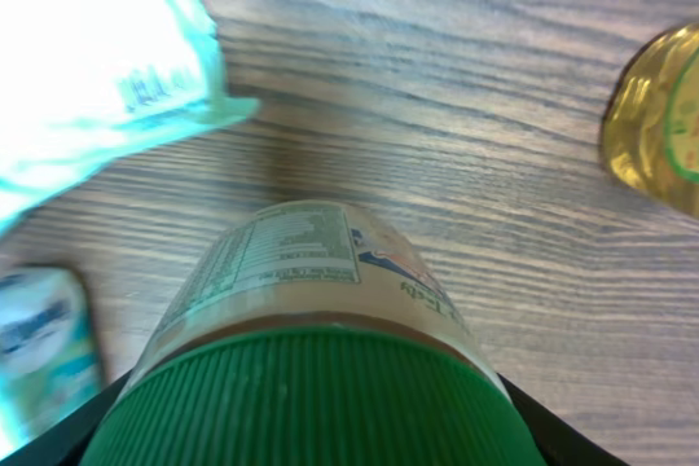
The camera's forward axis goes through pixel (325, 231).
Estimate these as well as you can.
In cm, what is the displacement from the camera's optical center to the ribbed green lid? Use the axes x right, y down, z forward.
(-0.2, 2.1, 5.2)
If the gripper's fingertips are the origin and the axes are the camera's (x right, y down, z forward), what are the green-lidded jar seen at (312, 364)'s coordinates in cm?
(-0.1, -1.7, -3.9)
